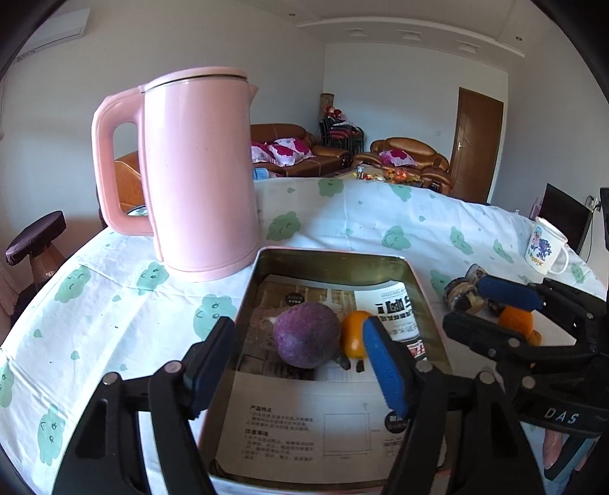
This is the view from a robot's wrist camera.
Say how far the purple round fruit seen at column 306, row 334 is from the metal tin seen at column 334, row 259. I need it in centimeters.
My estimate is 10.3 cm.
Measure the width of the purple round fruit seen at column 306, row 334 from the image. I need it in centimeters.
4.6 cm wide.
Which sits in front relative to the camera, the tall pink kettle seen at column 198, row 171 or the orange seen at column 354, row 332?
Going with the orange.
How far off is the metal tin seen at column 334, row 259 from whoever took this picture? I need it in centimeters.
The metal tin seen at column 334, row 259 sits about 23.0 cm away.
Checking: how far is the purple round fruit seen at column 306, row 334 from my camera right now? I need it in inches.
It's about 5.7 in away.
